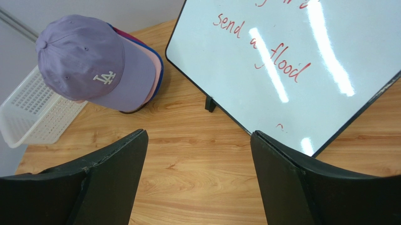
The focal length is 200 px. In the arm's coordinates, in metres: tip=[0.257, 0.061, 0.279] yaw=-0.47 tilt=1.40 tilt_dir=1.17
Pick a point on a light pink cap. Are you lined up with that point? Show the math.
Light pink cap: pixel (158, 68)
Going straight down, the gripper lands at: (253, 187)
Offset right in the image ≈ -0.170 m
Offset up in the image ≈ 0.258 m
Image right, in the arm's axes = (cos(yaw), sin(yaw)) = (cos(-0.47), sin(-0.47)) = (0.892, -0.453)
Image up, in the arm's axes = (-sin(yaw), cos(yaw)) = (0.453, 0.892)
Move = offset right × image right + offset up × image up = -0.170 × (0.892, -0.453) + 0.258 × (0.453, 0.892) = (-0.035, 0.307) m
New position = tip + move = (0.257, 0.061) + (-0.035, 0.307) = (0.222, 0.368) m
Length of the move = √((-0.035)² + 0.307²) = 0.309 m
Lined up (within 0.02 m)? 0.309 ≥ 0.02, so no
